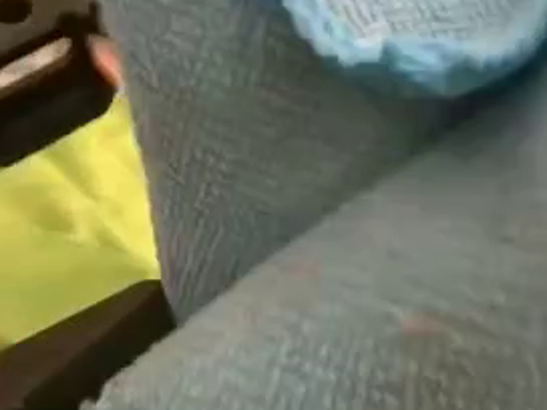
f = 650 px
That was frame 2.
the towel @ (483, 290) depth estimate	6.0 centimeters
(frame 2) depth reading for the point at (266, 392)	6.4 centimeters
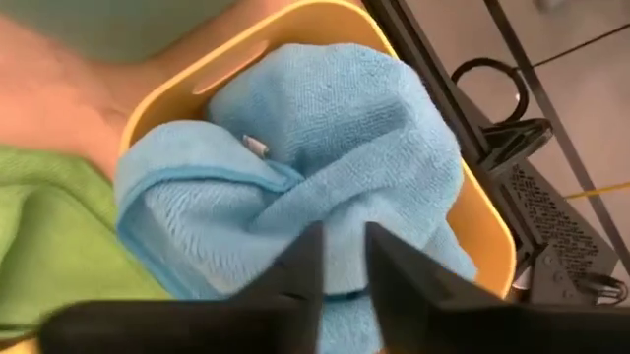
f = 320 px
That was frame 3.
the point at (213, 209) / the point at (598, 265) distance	91.0 centimeters
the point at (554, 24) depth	154.4 centimeters
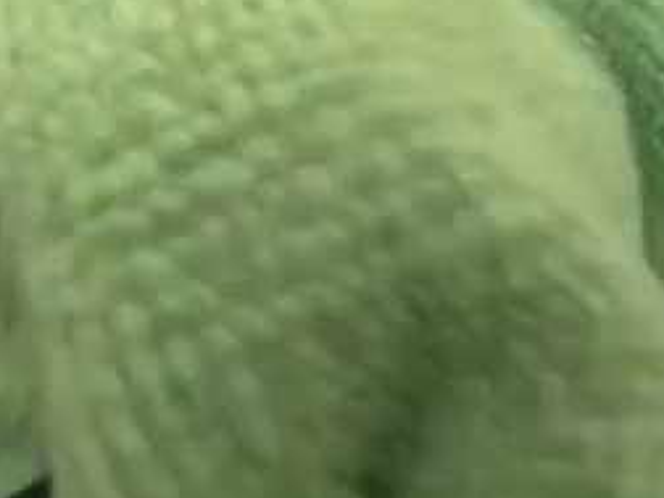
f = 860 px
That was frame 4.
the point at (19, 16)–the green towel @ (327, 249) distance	3.0 centimeters
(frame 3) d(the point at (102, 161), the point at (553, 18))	201.8 centimeters
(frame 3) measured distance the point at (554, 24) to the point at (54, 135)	202.8 centimeters
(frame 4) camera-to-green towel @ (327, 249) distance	5.7 centimeters
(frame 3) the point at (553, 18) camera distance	154.1 centimeters
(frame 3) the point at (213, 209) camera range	12.1 centimeters
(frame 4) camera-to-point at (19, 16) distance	6.5 centimeters
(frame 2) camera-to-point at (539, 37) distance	6.3 centimeters
